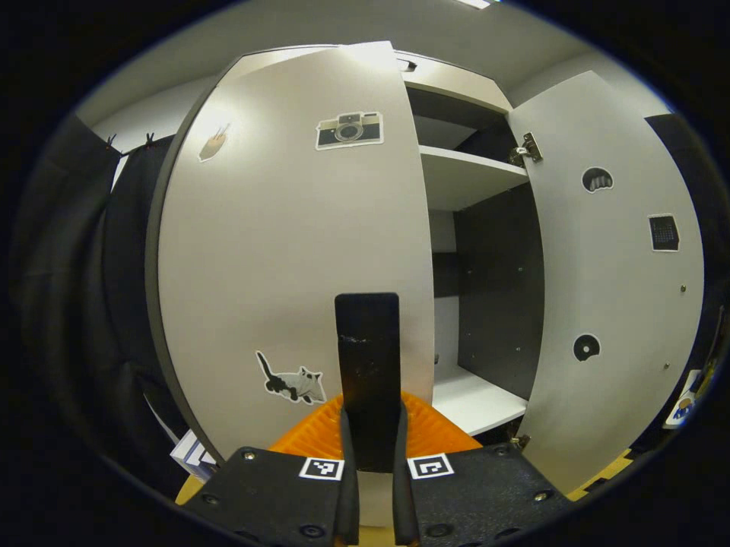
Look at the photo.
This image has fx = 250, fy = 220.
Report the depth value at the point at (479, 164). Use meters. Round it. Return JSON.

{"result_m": 0.26}

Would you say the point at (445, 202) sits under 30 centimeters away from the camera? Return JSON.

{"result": false}

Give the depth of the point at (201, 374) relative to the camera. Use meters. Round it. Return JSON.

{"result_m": 0.15}

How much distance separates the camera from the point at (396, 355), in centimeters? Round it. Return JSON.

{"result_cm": 11}

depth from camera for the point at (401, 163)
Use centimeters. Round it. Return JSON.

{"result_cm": 14}

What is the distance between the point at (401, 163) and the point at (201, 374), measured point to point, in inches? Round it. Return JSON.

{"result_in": 9}

